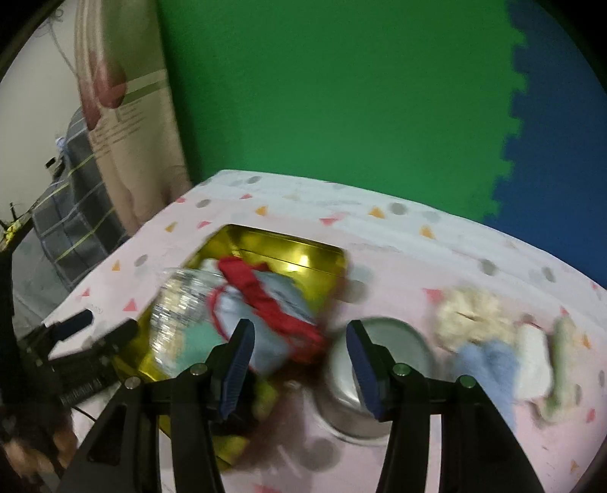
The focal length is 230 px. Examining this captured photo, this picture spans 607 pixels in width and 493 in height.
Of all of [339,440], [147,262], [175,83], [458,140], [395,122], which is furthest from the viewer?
[175,83]

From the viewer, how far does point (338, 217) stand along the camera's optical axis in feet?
1.16

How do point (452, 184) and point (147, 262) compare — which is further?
point (147, 262)

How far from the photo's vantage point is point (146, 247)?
0.37 metres

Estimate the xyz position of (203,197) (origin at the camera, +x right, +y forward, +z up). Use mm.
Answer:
(-213, 471, 143)

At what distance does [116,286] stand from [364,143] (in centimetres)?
49.2

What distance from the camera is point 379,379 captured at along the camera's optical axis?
0.07m

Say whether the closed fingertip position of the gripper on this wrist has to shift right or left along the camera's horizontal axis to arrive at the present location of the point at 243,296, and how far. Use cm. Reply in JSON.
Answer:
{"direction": "left", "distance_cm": 4.4}

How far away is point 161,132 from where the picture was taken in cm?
45.6

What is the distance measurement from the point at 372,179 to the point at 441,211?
135 mm

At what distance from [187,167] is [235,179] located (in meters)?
0.32

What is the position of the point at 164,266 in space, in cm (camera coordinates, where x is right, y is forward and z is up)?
(-21.5, 32.5, -0.7)

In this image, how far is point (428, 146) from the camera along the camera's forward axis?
0.29 meters

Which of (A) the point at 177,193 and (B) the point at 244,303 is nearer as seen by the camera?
(B) the point at 244,303

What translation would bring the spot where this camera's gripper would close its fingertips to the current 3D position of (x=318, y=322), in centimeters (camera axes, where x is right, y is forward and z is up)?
(1.4, 5.4, -1.2)

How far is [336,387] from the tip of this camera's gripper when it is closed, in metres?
0.07

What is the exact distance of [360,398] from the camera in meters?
0.14

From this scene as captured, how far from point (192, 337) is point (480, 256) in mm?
361

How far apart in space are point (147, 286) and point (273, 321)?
25.4 centimetres

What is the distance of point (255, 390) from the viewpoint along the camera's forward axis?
0.444 feet

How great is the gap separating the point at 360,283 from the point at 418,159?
0.23 meters

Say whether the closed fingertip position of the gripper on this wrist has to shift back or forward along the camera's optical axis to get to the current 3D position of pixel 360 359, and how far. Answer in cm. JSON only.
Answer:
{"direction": "back", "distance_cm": 3.6}

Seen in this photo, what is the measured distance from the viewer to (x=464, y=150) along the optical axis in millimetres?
259

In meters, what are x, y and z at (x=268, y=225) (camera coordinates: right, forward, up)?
(-0.049, 0.360, 0.056)

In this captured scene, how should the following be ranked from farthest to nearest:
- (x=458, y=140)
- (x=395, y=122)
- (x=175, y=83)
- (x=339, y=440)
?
(x=175, y=83), (x=395, y=122), (x=458, y=140), (x=339, y=440)

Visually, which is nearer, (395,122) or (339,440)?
(339,440)

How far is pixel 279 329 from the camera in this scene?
0.15 meters
